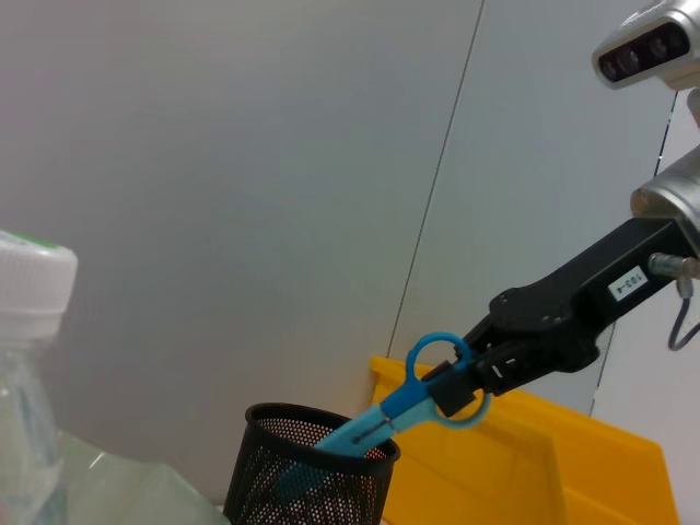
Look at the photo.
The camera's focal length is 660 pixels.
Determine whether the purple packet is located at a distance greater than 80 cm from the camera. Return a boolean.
can't see any purple packet
Guess how far the point at column 552, row 339 is from the lens.
~33.6 cm
Are the camera and the blue scissors more than 20 cm apart? Return a boolean.
true
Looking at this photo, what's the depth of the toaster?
no toaster in this image
